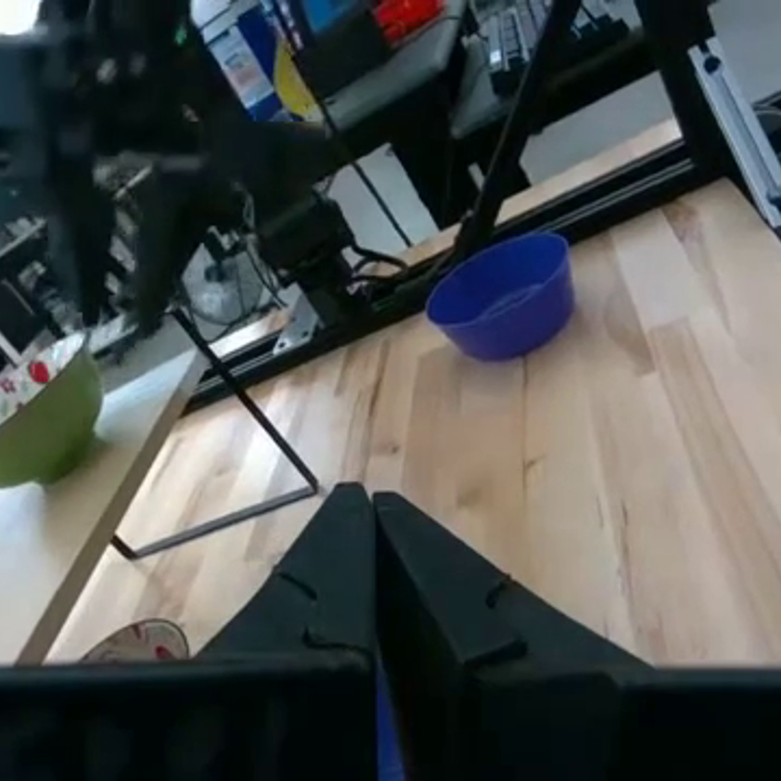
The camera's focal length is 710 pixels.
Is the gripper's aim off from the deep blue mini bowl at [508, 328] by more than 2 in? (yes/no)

yes

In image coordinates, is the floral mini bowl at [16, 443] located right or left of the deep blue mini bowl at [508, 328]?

left

